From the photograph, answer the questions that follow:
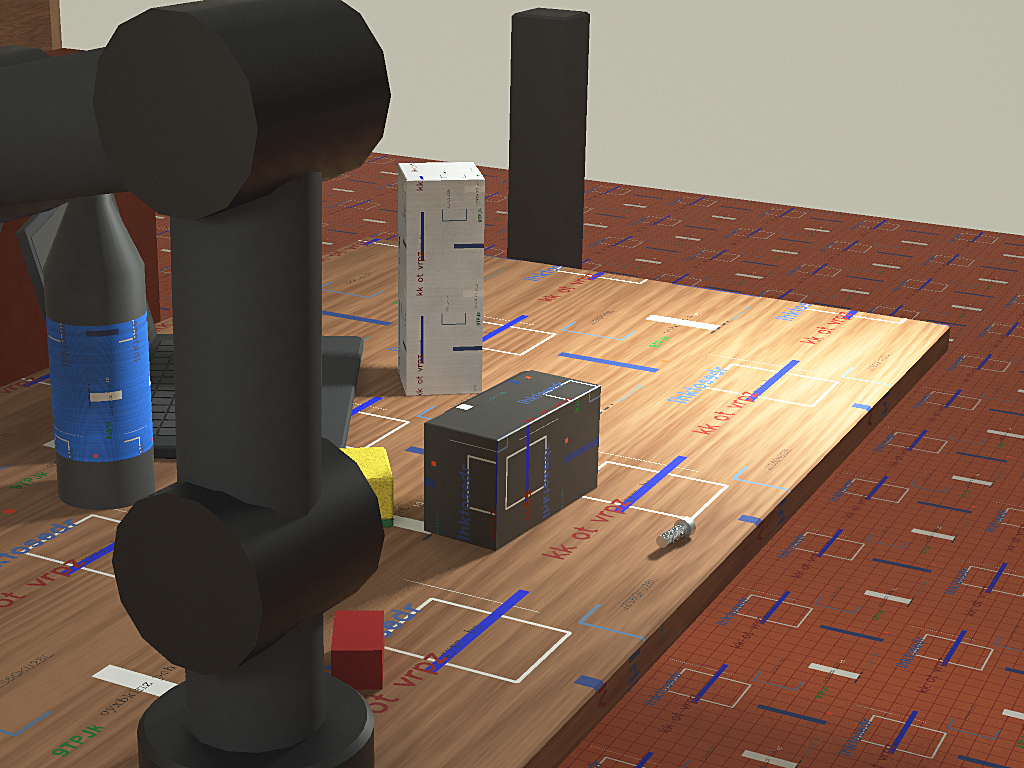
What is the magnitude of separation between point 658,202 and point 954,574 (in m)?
2.876

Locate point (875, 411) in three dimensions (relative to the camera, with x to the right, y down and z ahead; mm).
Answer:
(340, 26, 1684)

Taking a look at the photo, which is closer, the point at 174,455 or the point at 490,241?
the point at 174,455

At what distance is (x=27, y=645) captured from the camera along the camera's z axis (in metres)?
1.189

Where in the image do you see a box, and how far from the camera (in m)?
(440, 277), 1.636 m

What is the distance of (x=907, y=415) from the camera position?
4.024 metres

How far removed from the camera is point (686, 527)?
4.488 ft

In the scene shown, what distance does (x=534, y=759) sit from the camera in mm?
1075

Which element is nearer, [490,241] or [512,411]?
[512,411]

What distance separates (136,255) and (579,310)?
67.1 cm

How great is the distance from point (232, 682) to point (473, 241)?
717 millimetres

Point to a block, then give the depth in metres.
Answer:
(358,648), 1.135 metres

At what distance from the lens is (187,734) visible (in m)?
1.017

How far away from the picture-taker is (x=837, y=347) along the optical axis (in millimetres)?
1833

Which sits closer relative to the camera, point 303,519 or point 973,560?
point 303,519

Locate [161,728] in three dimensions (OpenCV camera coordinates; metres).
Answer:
(-0.199, 0.196, 1.023)

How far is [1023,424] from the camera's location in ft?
13.065

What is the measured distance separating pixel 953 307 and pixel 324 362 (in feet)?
11.189

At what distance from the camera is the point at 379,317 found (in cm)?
190.2
